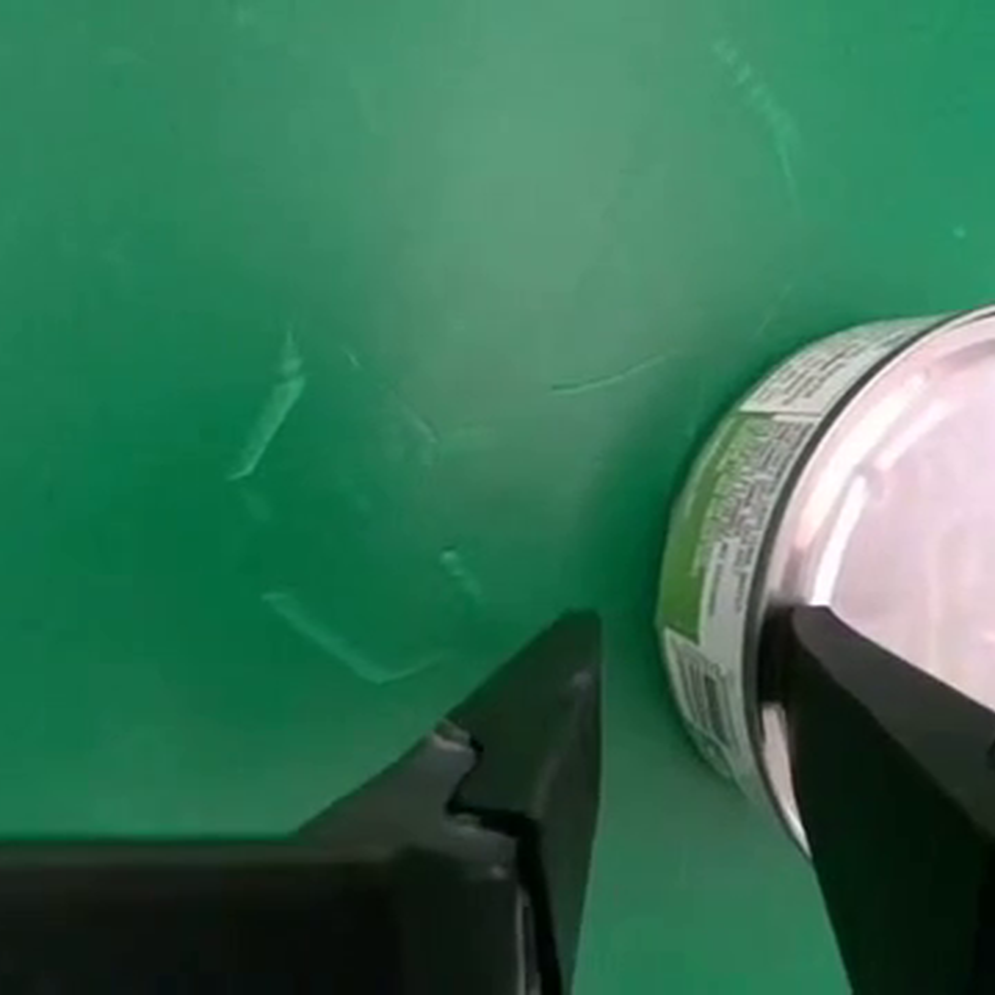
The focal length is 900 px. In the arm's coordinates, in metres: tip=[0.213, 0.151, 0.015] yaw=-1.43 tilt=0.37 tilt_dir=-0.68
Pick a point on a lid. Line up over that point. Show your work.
Lid: pixel (844, 598)
Spot straight below the gripper: (706, 650)
Error right in the image ≈ 0.012 m
Error up in the image ≈ 0.008 m
Image right, in the arm's axes = (cos(yaw), sin(yaw)) = (cos(-1.43), sin(-1.43)) = (0.140, -0.990)
Image up, in the arm's axes = (-sin(yaw), cos(yaw)) = (0.990, 0.140)
Move = error right · image right + error up · image up = 0.012 · (0.140, -0.990) + 0.008 · (0.990, 0.140) = (0.010, -0.011) m
Goal = tip + move = (0.213, 0.151) + (0.010, -0.011) = (0.223, 0.140) m
Length of the move = √(0.010² + (-0.011)²) = 0.015 m
Lined up to begin with (within 0.02 m)? 0.015 < 0.02, so yes
